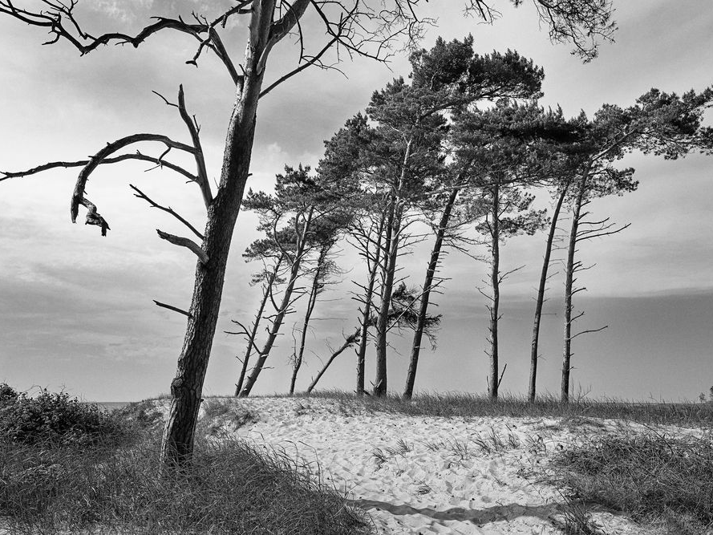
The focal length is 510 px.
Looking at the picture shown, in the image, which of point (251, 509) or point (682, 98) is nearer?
point (251, 509)

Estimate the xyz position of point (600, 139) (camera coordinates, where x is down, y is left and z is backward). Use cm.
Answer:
(-441, -837, -1780)

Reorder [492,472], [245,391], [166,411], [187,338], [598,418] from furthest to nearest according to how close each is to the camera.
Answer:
[245,391], [166,411], [598,418], [492,472], [187,338]

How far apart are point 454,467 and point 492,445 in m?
1.03

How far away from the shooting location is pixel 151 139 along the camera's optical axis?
6.12 metres

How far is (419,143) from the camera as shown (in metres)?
16.6

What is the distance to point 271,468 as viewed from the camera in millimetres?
6013

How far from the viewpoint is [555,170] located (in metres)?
16.4

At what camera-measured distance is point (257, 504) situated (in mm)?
5118

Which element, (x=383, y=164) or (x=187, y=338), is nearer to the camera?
(x=187, y=338)

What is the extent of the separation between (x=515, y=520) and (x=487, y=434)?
288 cm

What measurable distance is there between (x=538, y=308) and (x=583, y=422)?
9.09m

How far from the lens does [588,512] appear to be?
231 inches

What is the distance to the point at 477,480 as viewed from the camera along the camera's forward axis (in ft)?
22.7

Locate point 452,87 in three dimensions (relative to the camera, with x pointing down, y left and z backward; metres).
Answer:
(-6.02, -3.20, -17.19)

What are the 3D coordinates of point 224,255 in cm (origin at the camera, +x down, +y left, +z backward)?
(-15, 162, -627)

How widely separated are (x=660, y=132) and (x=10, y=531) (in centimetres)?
1926

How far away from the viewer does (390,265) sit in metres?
15.8

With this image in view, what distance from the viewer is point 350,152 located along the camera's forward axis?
60.8 feet

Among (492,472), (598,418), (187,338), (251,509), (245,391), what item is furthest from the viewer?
(245,391)

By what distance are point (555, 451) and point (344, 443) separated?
3.53 metres

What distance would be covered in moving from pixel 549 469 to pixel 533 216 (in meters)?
12.8
